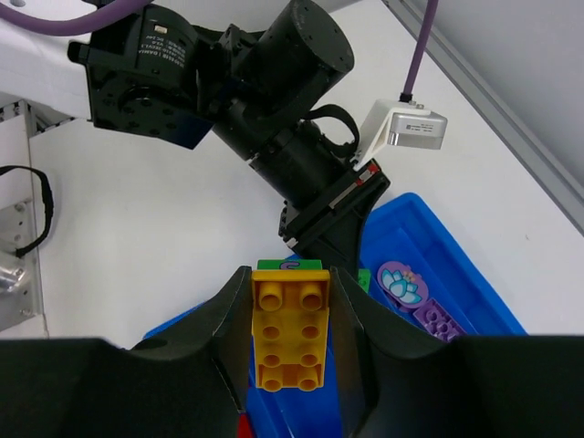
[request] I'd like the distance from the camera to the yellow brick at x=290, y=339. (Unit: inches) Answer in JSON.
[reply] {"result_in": 5.9}
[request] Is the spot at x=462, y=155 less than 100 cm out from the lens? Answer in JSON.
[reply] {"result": true}
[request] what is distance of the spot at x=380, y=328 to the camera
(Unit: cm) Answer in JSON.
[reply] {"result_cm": 8.3}
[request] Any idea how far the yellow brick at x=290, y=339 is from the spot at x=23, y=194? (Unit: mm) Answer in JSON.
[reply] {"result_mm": 624}
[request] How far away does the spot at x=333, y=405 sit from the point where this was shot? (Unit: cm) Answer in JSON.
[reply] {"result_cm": 40.2}
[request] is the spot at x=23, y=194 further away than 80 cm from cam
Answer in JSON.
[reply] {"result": false}
